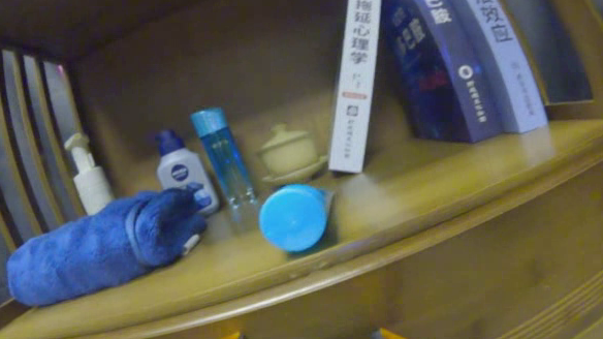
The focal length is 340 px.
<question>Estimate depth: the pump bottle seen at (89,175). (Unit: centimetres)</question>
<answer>37.1 cm</answer>
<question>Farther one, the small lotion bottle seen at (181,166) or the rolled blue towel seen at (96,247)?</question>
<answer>The small lotion bottle</answer>
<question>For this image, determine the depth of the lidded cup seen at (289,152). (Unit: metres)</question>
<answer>0.376 m</answer>
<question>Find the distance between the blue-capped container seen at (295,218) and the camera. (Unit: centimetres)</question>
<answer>14.4 cm</answer>
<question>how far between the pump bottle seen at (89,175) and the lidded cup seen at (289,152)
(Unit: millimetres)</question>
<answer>266 mm</answer>
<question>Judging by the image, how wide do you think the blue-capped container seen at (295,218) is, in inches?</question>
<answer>1.2 in</answer>
